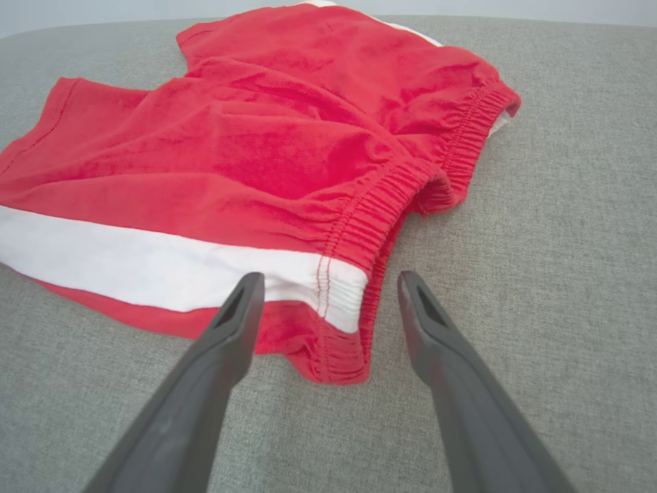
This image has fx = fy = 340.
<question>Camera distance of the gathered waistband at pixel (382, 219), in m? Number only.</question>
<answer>0.119</answer>
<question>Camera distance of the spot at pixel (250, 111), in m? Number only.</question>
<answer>0.202</answer>
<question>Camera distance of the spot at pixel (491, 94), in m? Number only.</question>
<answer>0.159</answer>
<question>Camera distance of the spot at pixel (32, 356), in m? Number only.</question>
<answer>0.166</answer>
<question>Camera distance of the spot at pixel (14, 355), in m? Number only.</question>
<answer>0.169</answer>
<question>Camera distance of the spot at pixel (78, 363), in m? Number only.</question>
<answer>0.160</answer>
